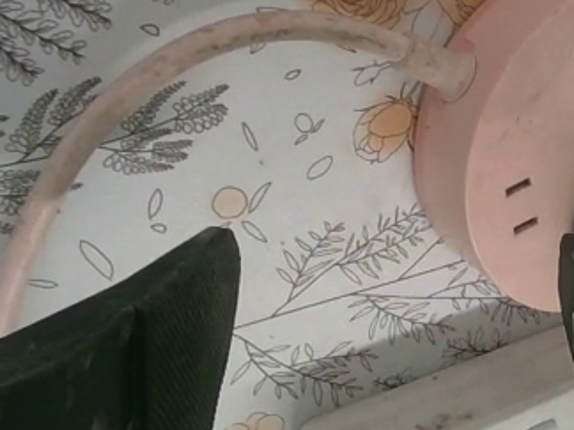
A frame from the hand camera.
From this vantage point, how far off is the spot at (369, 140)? 19.2 centimeters
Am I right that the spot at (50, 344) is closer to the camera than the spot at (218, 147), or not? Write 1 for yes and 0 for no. 1
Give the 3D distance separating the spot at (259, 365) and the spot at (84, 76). 9.7 centimeters
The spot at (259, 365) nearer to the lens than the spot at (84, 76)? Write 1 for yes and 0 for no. 0
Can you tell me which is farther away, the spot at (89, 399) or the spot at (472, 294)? the spot at (472, 294)
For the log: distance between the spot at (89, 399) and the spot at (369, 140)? 12.3 centimeters
